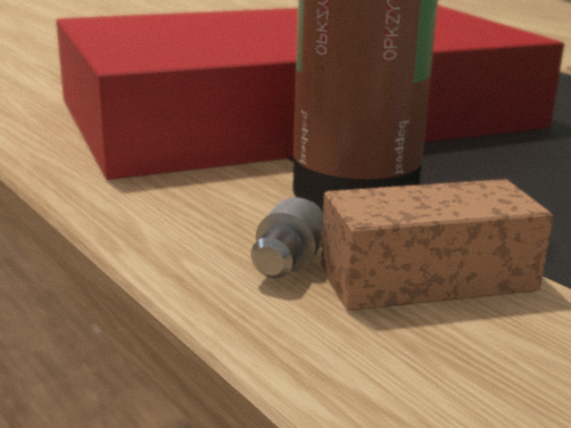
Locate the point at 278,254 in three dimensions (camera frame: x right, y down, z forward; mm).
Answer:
(-2, 12, 235)

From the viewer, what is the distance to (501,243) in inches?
9.17

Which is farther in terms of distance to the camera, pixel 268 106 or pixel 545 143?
pixel 545 143

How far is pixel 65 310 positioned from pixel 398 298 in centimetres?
174.5

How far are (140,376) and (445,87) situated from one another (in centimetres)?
139.0

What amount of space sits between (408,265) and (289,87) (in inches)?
5.13

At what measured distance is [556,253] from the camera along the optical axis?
0.881 feet

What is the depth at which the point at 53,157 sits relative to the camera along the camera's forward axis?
1.128 ft

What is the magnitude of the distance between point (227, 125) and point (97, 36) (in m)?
0.086

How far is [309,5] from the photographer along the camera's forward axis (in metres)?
0.273

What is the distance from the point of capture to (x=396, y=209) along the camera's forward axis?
233 millimetres

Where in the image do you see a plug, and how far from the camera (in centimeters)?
[287,237], 23.9 centimeters

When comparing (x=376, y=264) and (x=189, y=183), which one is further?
(x=189, y=183)

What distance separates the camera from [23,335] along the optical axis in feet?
5.813

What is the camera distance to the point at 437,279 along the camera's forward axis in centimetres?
23.3

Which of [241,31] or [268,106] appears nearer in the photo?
[268,106]

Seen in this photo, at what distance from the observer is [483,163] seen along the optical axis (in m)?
0.349

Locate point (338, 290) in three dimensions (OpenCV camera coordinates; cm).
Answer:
(1.6, 2.3, 23.7)
